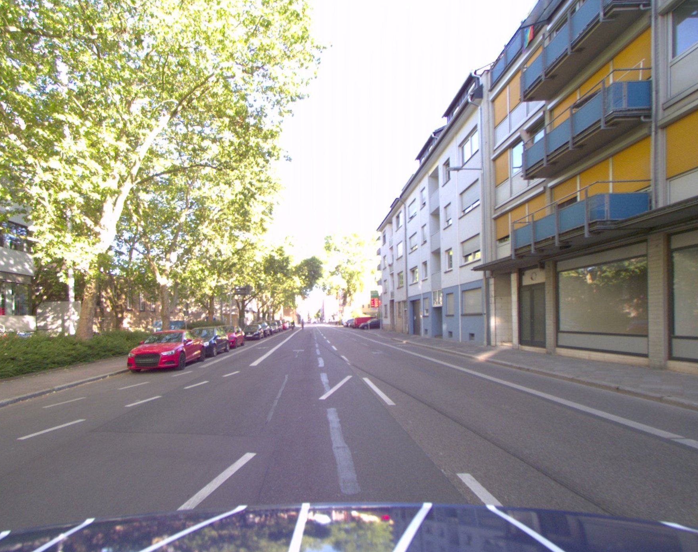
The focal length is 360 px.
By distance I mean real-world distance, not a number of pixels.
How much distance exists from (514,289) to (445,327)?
27.9 feet

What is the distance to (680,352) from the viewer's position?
9.44 m

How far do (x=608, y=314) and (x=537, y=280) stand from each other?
2.50 m

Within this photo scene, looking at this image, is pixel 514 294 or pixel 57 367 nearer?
pixel 57 367

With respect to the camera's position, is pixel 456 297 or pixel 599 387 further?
pixel 456 297

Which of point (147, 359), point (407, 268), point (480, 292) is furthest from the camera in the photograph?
point (407, 268)

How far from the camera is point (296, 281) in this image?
2394 inches

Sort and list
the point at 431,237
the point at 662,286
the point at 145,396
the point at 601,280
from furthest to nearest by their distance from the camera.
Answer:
the point at 431,237 → the point at 601,280 → the point at 662,286 → the point at 145,396

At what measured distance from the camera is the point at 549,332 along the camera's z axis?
13.9 m

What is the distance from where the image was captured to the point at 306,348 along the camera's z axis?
20414mm

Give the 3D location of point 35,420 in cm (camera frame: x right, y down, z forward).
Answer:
(-595, 272, 585)

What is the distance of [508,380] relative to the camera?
10.1m

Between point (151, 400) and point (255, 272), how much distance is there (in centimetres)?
2994

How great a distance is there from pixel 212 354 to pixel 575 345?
46.9 ft

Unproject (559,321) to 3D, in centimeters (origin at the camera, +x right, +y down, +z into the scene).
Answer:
(728, 171, 1355)

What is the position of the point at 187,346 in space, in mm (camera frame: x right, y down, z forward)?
(-6046, 2619, 12484)

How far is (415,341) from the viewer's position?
24.7 meters

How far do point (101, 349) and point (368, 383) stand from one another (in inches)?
448

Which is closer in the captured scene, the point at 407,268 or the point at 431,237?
the point at 431,237

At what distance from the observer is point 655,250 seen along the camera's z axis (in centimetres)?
1016

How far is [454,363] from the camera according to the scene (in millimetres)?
13718

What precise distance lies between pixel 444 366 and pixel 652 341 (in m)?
5.33

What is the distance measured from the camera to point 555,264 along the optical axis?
1398 centimetres
